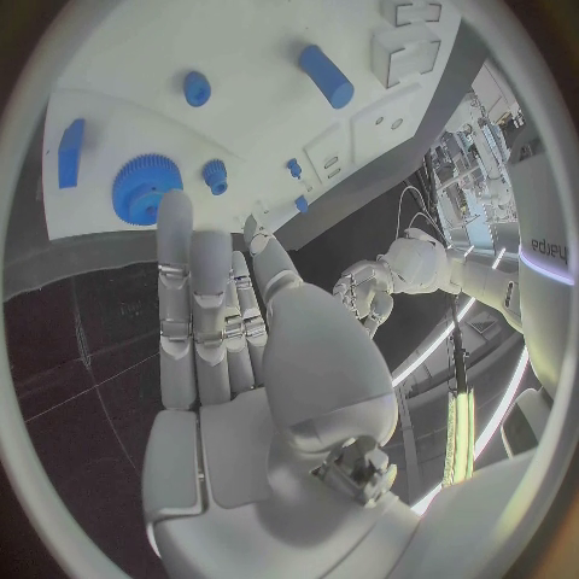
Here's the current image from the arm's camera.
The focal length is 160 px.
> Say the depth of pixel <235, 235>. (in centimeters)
30.9
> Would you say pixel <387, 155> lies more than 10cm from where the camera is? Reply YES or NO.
YES.
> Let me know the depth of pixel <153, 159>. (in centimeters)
8.3
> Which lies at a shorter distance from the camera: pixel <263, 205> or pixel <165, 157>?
pixel <165, 157>
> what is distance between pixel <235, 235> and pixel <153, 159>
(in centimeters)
22.7
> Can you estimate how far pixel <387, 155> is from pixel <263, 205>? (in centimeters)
29.4
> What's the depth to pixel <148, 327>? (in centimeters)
53.2
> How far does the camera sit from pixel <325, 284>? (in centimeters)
108.7
